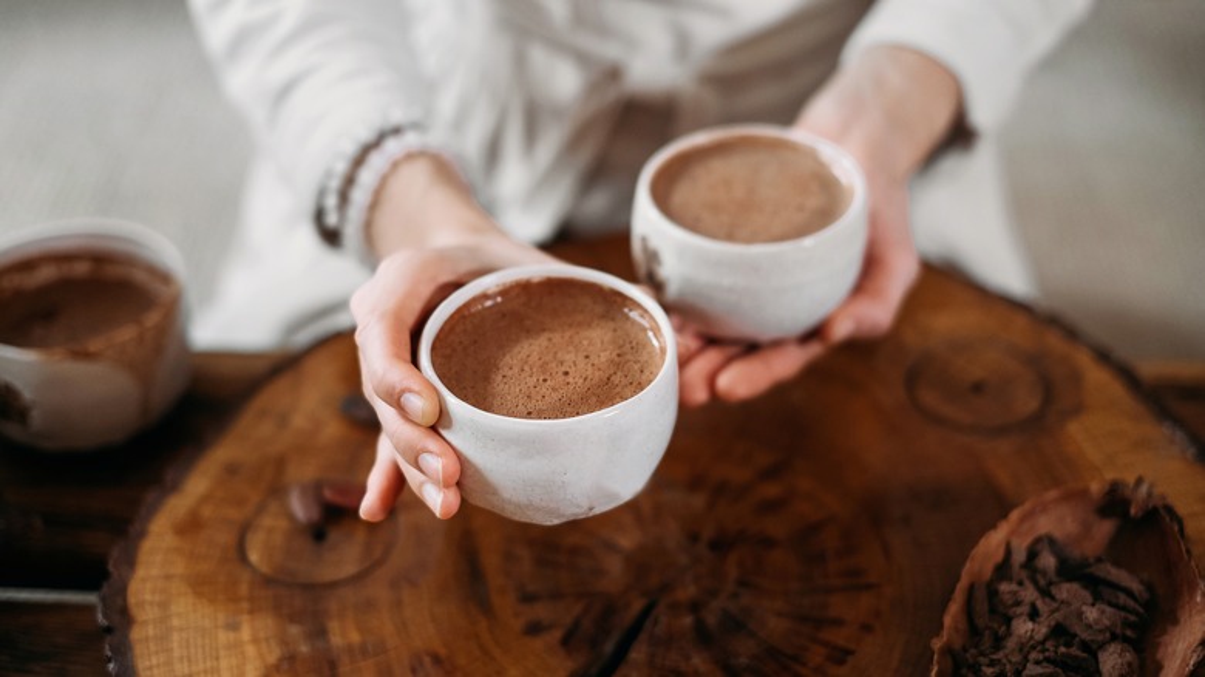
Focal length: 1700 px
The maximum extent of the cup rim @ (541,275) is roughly 9.2 cm.
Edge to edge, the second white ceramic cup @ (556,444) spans 8.7 cm.
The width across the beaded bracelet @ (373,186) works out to 6.0 cm.
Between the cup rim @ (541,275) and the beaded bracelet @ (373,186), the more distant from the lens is the beaded bracelet.
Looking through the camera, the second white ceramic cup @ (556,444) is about 56.5 cm away.
